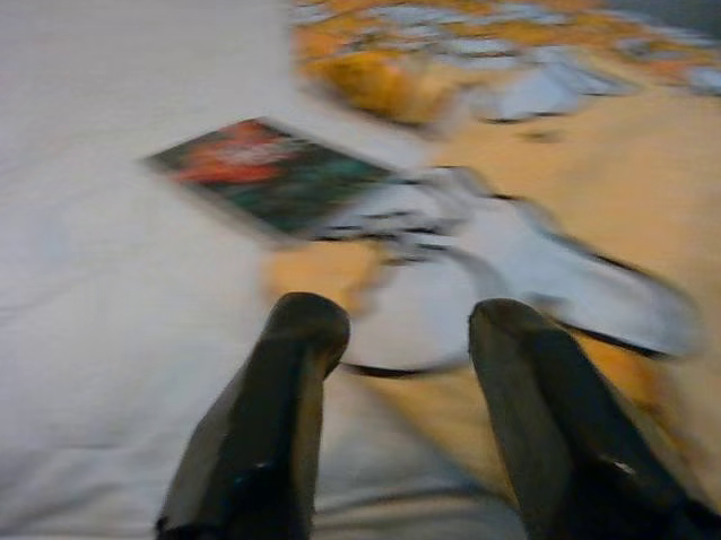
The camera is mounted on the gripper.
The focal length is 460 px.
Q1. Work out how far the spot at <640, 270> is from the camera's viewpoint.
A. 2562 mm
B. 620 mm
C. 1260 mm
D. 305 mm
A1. D.

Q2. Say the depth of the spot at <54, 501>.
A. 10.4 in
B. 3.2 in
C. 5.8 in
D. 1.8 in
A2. A.

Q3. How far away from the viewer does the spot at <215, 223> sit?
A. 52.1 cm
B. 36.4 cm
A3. B.

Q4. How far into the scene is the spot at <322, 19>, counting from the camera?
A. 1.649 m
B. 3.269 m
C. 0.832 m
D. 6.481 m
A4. C.

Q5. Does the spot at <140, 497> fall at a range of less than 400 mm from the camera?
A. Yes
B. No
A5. A.

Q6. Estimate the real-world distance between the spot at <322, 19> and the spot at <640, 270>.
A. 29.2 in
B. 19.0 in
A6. A.

